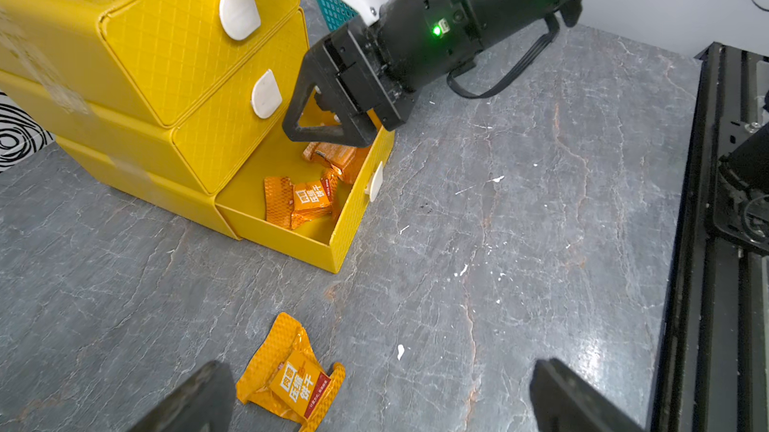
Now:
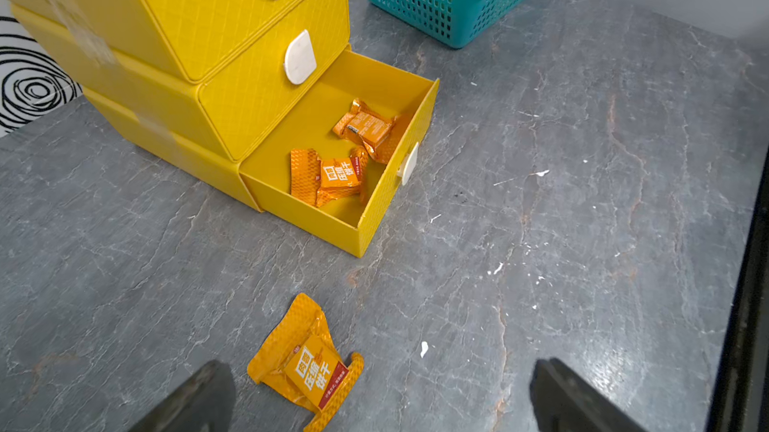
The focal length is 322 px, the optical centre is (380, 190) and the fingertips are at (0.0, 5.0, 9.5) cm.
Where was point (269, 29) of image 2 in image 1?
[234, 72]
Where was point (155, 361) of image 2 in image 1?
[142, 394]
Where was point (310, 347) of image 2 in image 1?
[293, 362]
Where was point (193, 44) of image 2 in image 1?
[165, 94]
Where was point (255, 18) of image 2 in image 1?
[221, 64]
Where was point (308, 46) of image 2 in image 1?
[272, 83]
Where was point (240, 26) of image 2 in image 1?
[208, 73]
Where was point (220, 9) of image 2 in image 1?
[189, 61]
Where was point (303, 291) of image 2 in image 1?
[284, 310]
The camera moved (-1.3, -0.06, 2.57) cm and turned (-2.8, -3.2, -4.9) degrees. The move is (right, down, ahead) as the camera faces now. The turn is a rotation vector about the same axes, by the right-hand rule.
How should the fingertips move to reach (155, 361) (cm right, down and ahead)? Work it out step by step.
Match in image 1: (142, 394)
Lens distortion: small, but non-square pixels can throw off triangulation
Depth ≈ 26.0 cm
Right of the camera ≈ -18.2 cm
Down from the camera ≈ 12.9 cm
From the fingertips = (right, down, depth) − fingertips = (-18.2, 12.9, 26.0) − (0.0, 5.0, 9.5) = (-18.2, 7.9, 16.5) cm
Between the fingers? no
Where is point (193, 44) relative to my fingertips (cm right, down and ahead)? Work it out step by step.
Match in image 1: (165, 94)
Lens distortion: small, but non-square pixels can throw off triangulation
Depth ≈ 18.8 cm
Right of the camera ≈ -11.0 cm
Down from the camera ≈ -8.0 cm
From the fingertips = (right, down, depth) − fingertips = (-11.0, -8.0, 18.8) − (0.0, 5.0, 9.5) = (-11.0, -13.0, 9.3) cm
Between the fingers? no
